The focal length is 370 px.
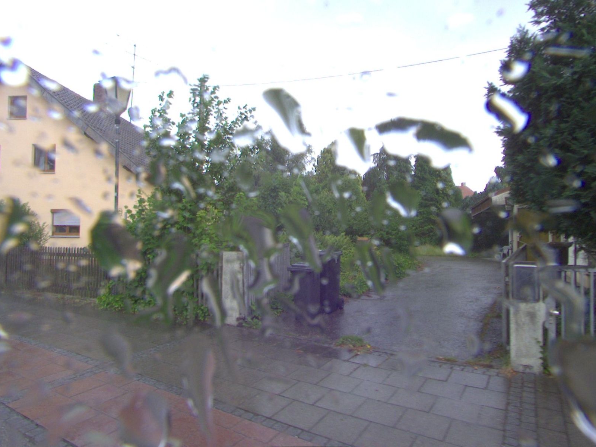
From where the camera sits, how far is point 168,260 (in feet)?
20.9

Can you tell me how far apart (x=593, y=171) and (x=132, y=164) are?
14489mm

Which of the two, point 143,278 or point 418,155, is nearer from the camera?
point 143,278

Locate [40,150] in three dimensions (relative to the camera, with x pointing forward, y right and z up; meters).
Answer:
(16.03, -11.06, 3.00)

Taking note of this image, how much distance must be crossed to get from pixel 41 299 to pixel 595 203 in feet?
31.7

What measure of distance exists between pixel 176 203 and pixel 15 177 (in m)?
13.5

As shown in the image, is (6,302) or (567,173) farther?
(6,302)

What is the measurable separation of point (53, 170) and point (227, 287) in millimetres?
14036

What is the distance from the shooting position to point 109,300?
6902 millimetres

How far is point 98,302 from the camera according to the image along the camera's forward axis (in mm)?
7208

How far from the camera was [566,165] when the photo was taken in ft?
12.8

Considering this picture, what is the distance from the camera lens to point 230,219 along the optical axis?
740 cm

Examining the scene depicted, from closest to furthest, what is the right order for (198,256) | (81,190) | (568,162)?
(568,162)
(198,256)
(81,190)

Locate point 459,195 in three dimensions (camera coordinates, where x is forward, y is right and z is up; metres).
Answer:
(34.01, 15.12, 2.57)

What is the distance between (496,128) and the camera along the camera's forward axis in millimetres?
4976

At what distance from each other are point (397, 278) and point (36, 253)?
9052mm

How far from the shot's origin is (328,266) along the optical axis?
6.19m

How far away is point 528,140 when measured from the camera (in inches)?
179

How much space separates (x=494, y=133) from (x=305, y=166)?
37.1m

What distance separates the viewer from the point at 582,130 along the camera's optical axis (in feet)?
11.9

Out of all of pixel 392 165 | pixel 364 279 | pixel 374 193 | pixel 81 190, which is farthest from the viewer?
pixel 392 165

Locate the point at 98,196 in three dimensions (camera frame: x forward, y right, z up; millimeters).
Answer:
(15321, -8198, 1065)
